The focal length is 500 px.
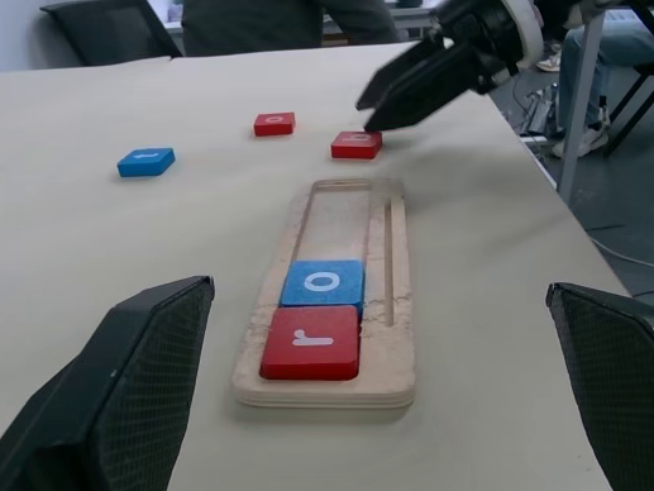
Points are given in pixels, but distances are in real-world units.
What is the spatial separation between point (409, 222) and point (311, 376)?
0.400ft

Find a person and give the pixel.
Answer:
(275, 4)

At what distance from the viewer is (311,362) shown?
15.3 centimetres

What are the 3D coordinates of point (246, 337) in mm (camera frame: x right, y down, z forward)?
(-28, 33, 172)

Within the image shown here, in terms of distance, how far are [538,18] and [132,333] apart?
0.267 m

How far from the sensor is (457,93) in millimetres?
291

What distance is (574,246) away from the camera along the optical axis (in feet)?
0.725

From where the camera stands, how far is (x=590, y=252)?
215mm

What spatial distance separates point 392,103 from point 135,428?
269 millimetres

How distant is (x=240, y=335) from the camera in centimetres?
18.7

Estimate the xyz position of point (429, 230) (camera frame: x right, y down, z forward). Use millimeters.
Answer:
(51, -7, 243)

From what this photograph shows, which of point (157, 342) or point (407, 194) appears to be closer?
point (157, 342)

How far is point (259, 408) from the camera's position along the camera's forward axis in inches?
6.15

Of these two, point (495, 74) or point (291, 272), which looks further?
point (495, 74)

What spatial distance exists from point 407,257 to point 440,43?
16.9 cm

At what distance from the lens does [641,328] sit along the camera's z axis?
0.227 ft

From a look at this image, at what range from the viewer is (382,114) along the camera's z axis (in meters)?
0.310

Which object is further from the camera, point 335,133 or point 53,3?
point 53,3
